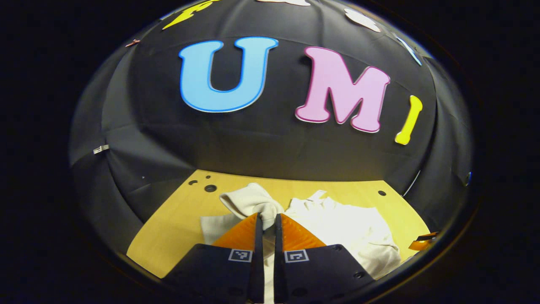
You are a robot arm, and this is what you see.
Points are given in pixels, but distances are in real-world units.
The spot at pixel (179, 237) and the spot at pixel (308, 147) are 55.7 cm apart.
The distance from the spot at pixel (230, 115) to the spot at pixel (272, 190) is 36.8 cm.
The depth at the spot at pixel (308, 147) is 48.9 cm.
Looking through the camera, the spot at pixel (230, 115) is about 42.3 cm away.
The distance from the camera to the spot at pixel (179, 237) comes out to 25.1 cm.
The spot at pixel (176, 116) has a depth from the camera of 41.4 cm.
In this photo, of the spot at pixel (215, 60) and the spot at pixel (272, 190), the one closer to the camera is the spot at pixel (215, 60).
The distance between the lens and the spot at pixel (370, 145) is 45.7 cm.
